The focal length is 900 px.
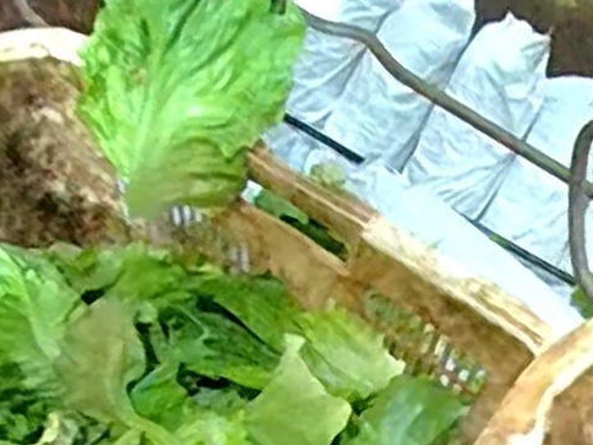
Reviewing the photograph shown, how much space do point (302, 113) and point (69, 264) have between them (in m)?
0.454

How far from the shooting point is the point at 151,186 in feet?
1.967

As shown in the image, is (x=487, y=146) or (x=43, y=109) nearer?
(x=43, y=109)

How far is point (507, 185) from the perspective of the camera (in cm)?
107.7

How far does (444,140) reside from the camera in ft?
3.642

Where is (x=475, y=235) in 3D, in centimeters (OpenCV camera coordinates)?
(20.1, 1.5, 100.0)

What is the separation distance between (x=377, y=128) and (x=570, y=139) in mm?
231

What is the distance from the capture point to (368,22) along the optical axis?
107.3 cm

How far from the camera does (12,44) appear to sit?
61.1 centimetres

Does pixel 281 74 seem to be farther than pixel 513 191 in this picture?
No

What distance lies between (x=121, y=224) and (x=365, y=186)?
32.6 cm

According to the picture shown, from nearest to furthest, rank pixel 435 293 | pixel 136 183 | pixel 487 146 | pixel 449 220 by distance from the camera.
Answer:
pixel 435 293 → pixel 136 183 → pixel 449 220 → pixel 487 146

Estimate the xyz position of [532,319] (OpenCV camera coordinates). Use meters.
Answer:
(0.138, 0.057, 0.518)

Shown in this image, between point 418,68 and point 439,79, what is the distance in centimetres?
2.9

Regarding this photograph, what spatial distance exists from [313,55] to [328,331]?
0.491 metres

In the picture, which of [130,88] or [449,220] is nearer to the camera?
[130,88]

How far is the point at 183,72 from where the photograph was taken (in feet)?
1.935

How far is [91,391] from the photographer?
58.4 centimetres

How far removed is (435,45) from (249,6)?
0.538 metres

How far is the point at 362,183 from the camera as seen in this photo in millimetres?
1011

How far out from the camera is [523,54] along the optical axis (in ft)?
3.332

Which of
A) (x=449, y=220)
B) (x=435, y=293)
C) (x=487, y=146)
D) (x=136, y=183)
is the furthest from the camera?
(x=487, y=146)

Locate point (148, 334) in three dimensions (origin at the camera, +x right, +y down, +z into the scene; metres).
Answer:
(-0.108, 0.082, 0.663)
